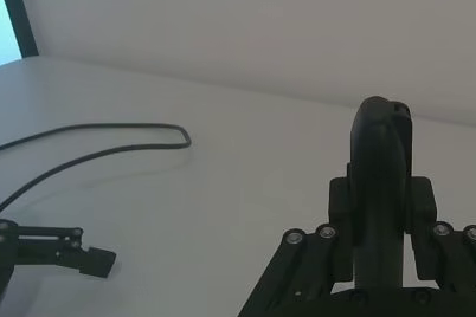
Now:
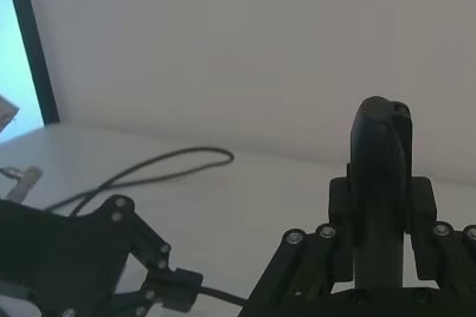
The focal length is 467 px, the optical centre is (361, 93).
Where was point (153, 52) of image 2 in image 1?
out of view
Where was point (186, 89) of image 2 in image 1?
[170, 20]
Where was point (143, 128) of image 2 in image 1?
[127, 61]
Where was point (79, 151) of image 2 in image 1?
[59, 84]
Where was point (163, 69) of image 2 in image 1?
out of view
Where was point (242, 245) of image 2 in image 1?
[228, 178]
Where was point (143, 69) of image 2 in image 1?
out of view
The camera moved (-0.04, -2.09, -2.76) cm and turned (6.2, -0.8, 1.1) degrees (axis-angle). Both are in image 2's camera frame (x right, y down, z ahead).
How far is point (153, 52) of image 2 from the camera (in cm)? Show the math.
In image 1: out of view, so can't triangulate
Depth by eye ≈ 70.9 cm
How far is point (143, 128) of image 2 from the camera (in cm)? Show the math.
In image 1: (127, 61)
Lens distortion: small
Without the rotation = (127, 61) rotated by (-6.2, 0.8, -1.1) degrees = (135, 116)
Parallax in y = 116 - 128 = -12 px
Pixels from centre = 116 - 93 = 23 px
Depth = (focal length * move down - pixels from centre * move ahead) / parallax = (467 * (-2.09) - 23 * (-2.76)) / (-12) = (-976.03 - (-63.48)) / (-12) = -912.55 / (-12) = 76.0 cm
